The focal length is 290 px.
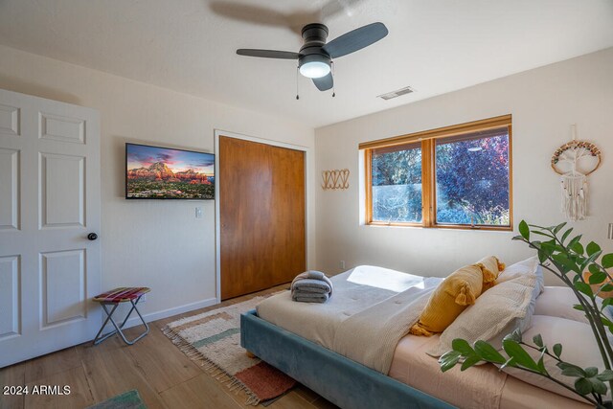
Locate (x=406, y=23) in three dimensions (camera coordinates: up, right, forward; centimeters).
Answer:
(128, 71, 201)

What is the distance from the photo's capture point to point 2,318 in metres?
2.14

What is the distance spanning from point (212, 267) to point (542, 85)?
12.9 ft

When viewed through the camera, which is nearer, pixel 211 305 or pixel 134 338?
pixel 134 338

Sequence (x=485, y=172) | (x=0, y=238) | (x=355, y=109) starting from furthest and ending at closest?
1. (x=355, y=109)
2. (x=485, y=172)
3. (x=0, y=238)

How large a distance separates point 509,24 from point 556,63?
3.30 ft

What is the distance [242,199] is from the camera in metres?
3.81

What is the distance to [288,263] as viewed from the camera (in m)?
4.36

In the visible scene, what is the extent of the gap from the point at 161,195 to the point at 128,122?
793 millimetres

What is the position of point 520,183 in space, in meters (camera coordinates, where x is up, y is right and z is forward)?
(0.21, 2.12, 2.82)

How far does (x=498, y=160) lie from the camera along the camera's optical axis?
306 cm

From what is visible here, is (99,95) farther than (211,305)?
No

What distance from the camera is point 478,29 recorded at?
2074 mm

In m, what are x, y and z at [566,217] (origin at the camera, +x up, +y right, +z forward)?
(-0.12, 2.32, 2.55)

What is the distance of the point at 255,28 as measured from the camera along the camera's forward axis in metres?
2.06

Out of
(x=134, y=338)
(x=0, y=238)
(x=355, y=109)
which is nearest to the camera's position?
(x=0, y=238)

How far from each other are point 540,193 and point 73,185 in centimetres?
424

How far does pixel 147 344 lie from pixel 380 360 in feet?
6.87

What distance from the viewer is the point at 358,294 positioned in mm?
2270

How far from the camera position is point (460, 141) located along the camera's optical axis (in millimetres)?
3320

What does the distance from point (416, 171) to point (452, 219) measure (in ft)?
2.44

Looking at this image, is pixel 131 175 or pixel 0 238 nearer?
pixel 0 238

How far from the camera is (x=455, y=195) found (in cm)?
337
